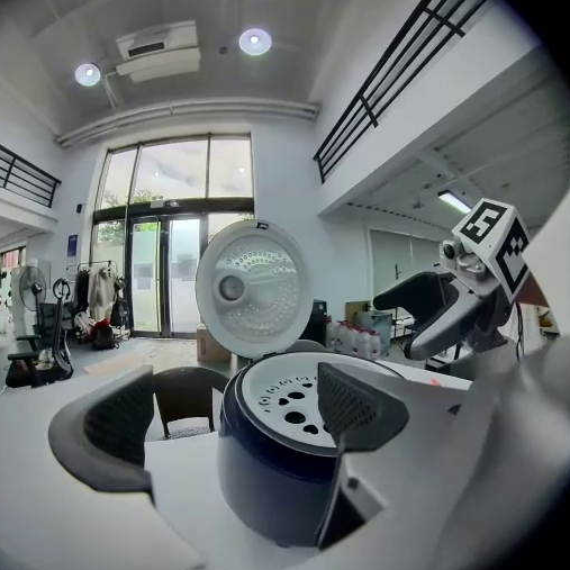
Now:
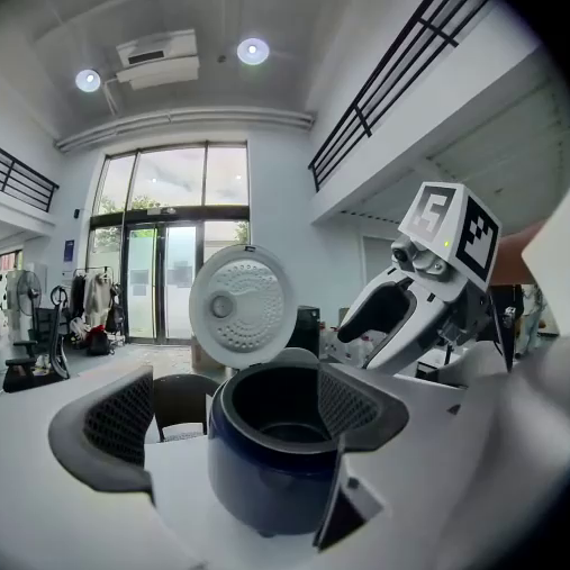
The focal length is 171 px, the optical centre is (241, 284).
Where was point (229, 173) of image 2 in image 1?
[233, 166]
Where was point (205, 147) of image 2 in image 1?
[207, 139]
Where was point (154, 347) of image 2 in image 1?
[159, 341]
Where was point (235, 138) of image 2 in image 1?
[238, 130]
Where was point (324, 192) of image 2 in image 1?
[330, 184]
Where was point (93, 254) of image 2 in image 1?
[97, 249]
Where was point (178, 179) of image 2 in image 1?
[180, 174]
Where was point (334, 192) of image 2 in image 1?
[340, 184]
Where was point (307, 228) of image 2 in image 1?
[313, 221]
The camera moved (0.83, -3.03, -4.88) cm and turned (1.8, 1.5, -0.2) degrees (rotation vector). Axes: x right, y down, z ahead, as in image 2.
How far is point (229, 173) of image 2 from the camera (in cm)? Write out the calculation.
In image 1: (233, 166)
Lens distortion: too large to triangulate
Depth by eye: about 383.1 cm
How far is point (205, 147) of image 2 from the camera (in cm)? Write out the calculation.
In image 1: (207, 139)
Lens distortion: too large to triangulate
Depth by eye: about 382.7 cm
